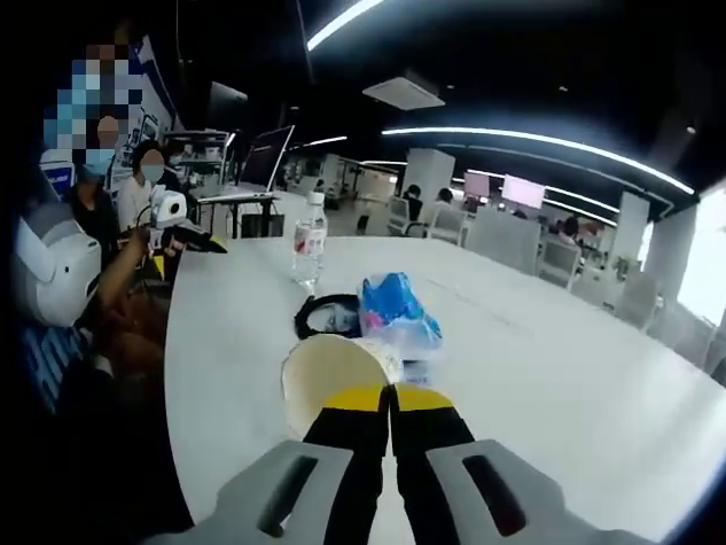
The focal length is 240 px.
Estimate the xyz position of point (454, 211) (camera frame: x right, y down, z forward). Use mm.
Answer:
(1160, -785, 2880)

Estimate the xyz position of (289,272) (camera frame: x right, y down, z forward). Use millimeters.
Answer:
(-167, 0, 535)

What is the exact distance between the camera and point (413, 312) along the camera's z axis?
0.266 metres

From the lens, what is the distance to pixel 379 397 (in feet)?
0.323

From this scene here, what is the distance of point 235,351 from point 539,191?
141.64 inches

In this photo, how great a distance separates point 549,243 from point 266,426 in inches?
105.61

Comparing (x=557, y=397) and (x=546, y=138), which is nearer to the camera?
(x=557, y=397)

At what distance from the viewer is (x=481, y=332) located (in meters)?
0.401

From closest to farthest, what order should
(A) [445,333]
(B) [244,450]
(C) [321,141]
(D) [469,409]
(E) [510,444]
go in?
1. (B) [244,450]
2. (E) [510,444]
3. (D) [469,409]
4. (A) [445,333]
5. (C) [321,141]

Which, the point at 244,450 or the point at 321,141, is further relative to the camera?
the point at 321,141

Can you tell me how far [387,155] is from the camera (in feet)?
17.155

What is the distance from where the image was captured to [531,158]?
369.1 cm

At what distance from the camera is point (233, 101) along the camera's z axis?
3.718ft

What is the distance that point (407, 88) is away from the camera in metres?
2.502

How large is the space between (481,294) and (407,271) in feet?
0.701

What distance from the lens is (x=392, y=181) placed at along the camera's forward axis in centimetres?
517.4

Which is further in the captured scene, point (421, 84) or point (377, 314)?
point (421, 84)

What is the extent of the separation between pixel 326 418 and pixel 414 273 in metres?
0.606

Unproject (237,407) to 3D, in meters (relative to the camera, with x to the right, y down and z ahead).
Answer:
(-0.128, 0.133, 0.192)

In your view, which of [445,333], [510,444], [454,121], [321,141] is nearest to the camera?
[510,444]

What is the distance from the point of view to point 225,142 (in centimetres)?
370.1

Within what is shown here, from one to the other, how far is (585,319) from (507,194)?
2.886 metres

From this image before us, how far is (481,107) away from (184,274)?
4027mm
